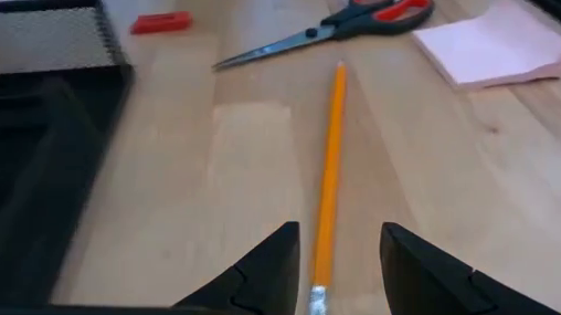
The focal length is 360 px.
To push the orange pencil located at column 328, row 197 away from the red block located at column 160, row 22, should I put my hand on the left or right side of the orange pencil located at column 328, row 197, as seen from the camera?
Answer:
left
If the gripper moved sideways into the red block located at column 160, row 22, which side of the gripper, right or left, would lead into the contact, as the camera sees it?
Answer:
left
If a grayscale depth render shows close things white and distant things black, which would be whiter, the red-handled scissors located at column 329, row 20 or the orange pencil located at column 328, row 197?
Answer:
the orange pencil
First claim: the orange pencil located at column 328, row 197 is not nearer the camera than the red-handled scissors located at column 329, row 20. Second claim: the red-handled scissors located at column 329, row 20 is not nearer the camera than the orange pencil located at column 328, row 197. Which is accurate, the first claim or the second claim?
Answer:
the second claim
